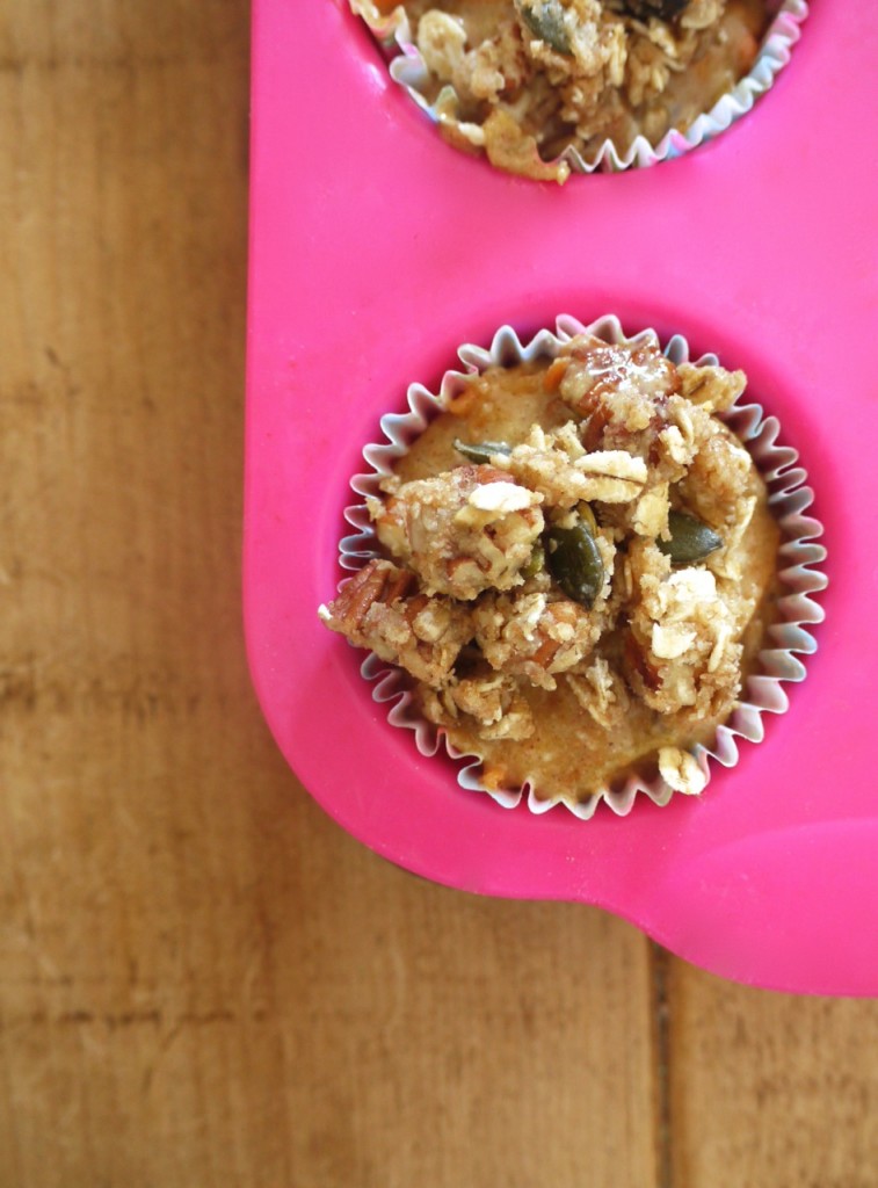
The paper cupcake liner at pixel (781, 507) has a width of 7.4 centimetres.
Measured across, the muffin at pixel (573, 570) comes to 6.7 centimetres.
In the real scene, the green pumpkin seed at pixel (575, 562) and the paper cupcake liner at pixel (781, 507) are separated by 4.3 centimetres, point to point.
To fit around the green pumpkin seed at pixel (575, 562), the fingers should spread 0.7 centimetres.
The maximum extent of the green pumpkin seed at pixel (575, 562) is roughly 1.1 centimetres.
